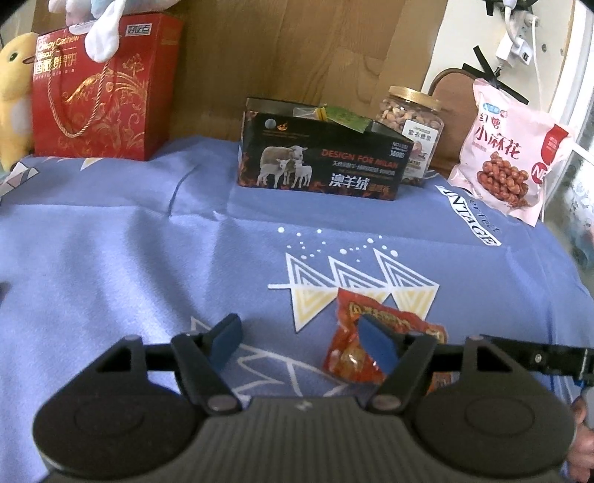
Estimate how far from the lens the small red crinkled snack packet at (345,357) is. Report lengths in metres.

0.152

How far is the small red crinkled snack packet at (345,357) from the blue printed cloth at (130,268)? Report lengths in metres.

0.155

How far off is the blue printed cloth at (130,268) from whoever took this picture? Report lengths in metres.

0.166

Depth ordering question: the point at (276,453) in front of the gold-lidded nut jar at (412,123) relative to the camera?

Yes

